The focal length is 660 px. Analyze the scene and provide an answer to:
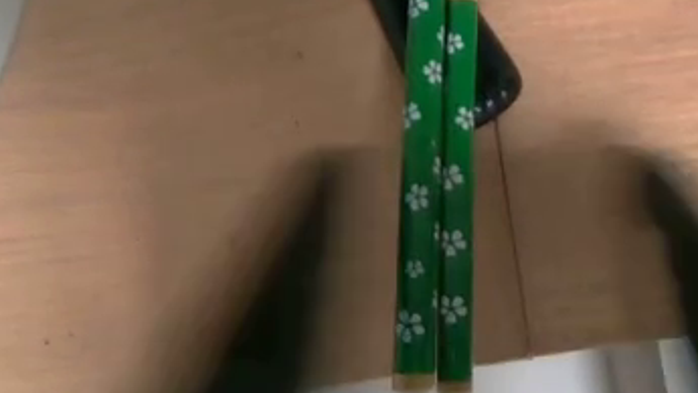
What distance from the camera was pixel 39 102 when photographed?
162 millimetres

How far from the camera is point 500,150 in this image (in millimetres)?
148

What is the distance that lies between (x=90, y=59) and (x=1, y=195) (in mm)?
36

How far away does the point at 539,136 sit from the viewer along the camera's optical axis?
0.483 feet

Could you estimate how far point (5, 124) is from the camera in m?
0.16

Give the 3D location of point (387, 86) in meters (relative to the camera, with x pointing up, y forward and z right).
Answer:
(0.026, 0.154, 0.009)

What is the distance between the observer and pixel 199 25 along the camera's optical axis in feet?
0.53

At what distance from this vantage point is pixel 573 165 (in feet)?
0.48

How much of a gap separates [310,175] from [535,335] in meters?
0.06

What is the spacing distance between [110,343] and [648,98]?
0.13 meters

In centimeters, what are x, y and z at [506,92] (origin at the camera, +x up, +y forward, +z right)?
(2.4, 14.6, 3.6)

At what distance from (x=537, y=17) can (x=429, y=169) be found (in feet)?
0.17

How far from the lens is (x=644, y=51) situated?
5.83 inches

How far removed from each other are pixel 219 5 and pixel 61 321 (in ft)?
0.26

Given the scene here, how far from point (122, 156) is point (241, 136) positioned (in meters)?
0.03

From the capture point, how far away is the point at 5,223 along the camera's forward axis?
15.8 cm

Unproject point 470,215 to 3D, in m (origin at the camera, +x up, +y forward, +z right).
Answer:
(-0.004, 0.133, 0.025)

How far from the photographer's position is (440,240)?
133mm
